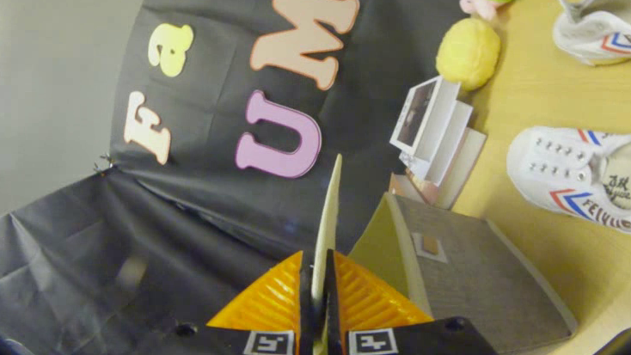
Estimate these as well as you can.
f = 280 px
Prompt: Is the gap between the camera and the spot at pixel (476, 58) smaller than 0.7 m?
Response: yes

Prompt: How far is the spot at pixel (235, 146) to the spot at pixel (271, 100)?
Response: 26.1 cm

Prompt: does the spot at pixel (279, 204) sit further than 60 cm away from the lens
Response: yes

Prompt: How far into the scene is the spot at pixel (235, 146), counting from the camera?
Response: 108.8 cm

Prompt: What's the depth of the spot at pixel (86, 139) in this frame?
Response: 127.6 cm

